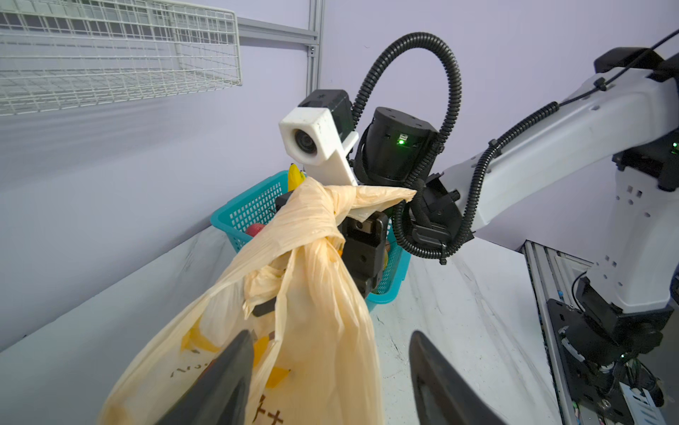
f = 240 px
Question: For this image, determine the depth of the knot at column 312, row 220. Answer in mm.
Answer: 139 mm

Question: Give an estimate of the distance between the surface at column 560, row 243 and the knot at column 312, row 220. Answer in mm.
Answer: 807 mm

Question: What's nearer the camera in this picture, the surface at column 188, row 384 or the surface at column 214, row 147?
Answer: The surface at column 188, row 384

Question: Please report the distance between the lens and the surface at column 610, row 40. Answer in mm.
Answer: 461 mm

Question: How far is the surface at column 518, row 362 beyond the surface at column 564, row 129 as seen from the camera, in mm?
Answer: 181 mm

